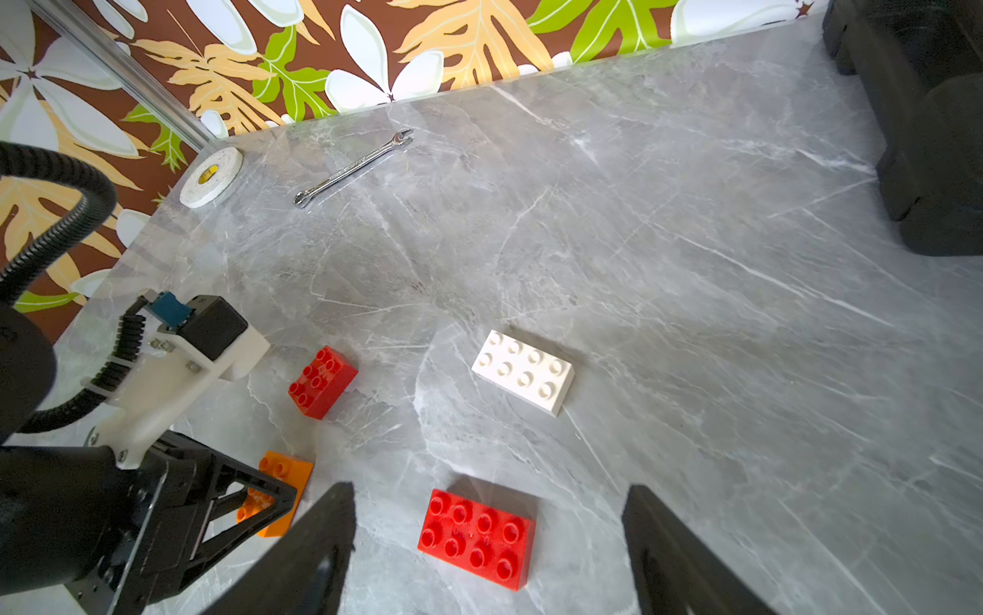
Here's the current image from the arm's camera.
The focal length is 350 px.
| left or right the white brick at pixel (524, 370) | right |
